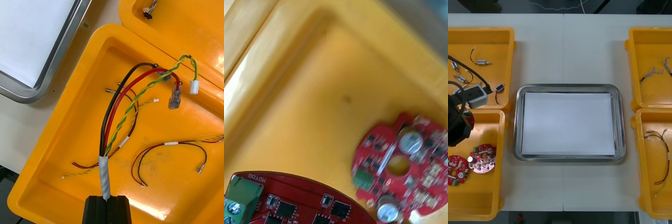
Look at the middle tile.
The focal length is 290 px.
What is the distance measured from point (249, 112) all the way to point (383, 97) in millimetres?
98

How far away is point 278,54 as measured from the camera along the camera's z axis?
0.15 m

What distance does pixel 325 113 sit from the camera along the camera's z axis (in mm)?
224

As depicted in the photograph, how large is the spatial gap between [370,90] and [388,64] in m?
0.02

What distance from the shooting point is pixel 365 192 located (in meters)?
0.24

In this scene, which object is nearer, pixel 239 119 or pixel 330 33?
pixel 239 119

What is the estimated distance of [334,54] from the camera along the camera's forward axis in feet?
0.69

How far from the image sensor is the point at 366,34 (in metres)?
0.14

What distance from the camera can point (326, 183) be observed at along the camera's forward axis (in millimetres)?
244

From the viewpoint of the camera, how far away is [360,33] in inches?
5.67

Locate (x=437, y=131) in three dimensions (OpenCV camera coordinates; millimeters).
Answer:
(79, 15, 220)

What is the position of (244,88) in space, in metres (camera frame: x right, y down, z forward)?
(-0.046, -0.012, 0.150)

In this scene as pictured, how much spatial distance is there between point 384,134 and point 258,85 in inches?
4.44

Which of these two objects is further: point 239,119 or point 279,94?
point 279,94

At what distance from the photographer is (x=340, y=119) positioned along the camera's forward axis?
22.6 centimetres

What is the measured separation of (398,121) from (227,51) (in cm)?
13.3

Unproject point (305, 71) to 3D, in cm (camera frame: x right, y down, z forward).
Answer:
(-2.2, -2.9, 21.3)

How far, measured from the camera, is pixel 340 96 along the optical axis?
0.22 m

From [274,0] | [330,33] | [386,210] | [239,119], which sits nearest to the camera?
[274,0]

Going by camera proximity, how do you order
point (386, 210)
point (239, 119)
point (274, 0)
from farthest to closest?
1. point (386, 210)
2. point (239, 119)
3. point (274, 0)

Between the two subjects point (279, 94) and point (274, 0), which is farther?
point (279, 94)

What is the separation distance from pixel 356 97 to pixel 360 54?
0.03 metres

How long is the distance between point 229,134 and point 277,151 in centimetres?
7.0
